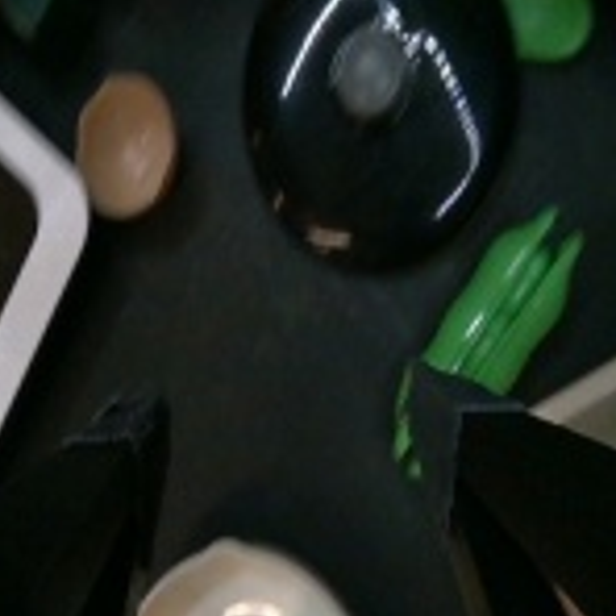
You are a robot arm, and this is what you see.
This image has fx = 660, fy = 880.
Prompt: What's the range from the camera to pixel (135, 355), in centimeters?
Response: 30.5 cm

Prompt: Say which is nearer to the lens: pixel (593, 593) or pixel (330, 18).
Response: pixel (593, 593)

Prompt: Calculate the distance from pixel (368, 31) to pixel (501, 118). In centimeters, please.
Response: 6.3 cm

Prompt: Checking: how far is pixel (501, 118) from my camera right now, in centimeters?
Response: 28.1 cm

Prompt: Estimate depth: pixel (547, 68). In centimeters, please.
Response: 28.9 cm

